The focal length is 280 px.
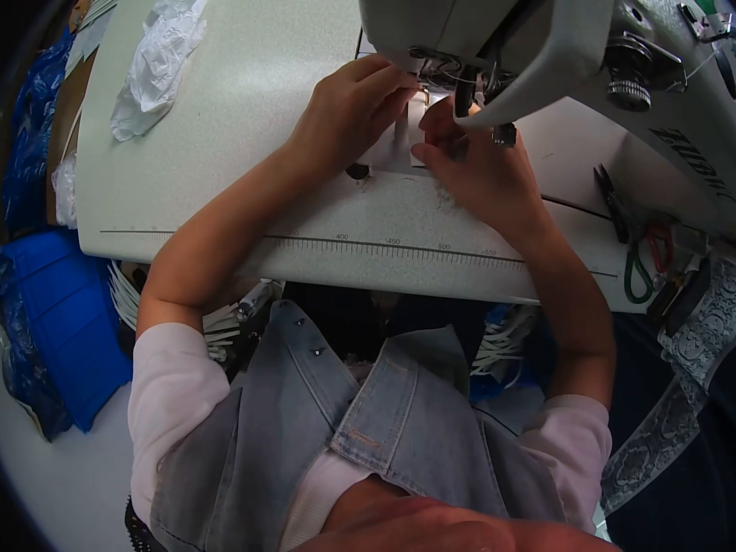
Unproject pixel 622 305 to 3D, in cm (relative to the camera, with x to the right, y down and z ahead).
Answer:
(34.6, 4.1, 26.8)

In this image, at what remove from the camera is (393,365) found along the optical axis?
27.2 centimetres

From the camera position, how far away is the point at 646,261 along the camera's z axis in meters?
0.239

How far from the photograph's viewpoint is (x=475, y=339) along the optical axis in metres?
0.469

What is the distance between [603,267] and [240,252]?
40.4cm

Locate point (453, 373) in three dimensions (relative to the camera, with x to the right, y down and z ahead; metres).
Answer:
(0.141, 0.164, 0.437)

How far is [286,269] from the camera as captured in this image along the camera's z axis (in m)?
0.291

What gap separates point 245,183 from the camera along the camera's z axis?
0.700 ft

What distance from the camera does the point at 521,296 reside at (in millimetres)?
283

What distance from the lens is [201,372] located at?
0.212 m

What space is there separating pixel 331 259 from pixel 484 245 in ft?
0.506

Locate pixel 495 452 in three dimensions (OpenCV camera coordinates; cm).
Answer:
(11.4, 16.5, 20.5)

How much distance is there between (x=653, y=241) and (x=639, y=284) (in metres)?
0.063

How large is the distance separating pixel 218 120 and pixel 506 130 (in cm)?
27.4

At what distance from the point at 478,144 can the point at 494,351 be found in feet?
2.632

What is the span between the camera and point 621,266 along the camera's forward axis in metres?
0.252

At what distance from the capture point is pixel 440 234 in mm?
265
